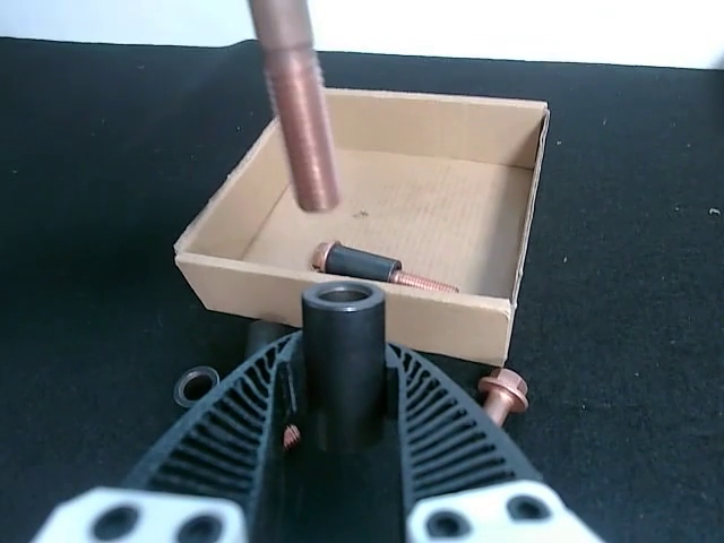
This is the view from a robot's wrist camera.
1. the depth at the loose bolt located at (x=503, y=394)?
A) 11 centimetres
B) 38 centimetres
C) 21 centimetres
C)
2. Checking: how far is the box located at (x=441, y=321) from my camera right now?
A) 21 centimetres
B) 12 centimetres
A)
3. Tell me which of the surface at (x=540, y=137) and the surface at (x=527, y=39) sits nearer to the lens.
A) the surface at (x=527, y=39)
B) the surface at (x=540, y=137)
B)
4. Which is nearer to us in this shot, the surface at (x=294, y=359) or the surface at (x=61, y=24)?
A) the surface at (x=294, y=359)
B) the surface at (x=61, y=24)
A)
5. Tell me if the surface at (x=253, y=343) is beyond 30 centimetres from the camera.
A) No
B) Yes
A)
